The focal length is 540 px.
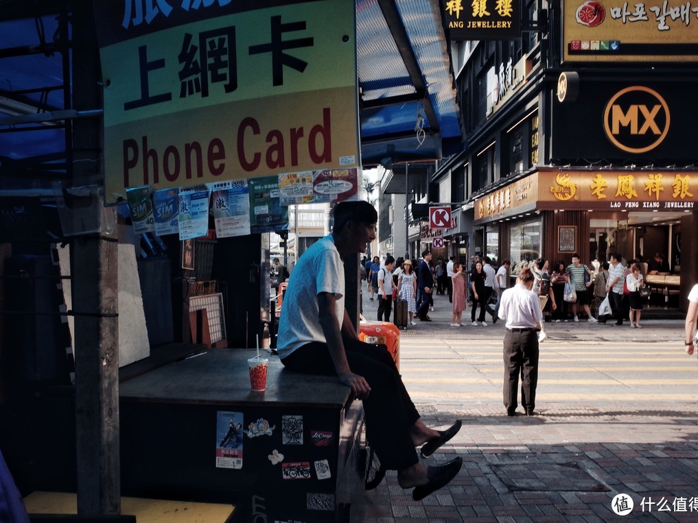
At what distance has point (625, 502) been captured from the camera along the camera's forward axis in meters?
4.22

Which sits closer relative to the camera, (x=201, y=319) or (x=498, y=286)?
(x=201, y=319)

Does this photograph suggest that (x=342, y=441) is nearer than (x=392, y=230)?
Yes

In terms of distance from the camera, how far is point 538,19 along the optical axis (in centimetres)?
1824

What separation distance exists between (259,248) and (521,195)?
1552 cm

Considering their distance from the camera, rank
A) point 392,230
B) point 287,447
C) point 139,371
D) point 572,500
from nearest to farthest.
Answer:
point 287,447 < point 139,371 < point 572,500 < point 392,230

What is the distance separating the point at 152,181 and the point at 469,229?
2927cm

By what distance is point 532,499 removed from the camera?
4.36 meters

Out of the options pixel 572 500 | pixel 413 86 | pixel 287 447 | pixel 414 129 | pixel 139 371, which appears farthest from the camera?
pixel 414 129

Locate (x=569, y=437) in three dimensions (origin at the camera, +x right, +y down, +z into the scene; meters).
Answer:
(2.46, 1.96, 5.92)

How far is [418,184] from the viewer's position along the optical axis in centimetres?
4978

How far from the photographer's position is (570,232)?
1804 cm

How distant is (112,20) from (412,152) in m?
4.20

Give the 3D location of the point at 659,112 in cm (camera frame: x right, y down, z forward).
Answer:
(1054, -507, 1800)

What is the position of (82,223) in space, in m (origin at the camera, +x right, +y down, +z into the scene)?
(-1.16, -0.17, 2.36)

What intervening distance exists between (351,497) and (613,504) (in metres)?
2.29

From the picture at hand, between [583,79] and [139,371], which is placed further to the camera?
[583,79]

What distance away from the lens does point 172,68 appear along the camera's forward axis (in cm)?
252

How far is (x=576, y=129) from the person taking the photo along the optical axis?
18220mm

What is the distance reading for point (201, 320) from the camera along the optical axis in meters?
5.25

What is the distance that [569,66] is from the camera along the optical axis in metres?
17.9

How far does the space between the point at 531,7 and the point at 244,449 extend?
21.2 meters

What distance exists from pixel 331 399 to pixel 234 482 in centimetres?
75
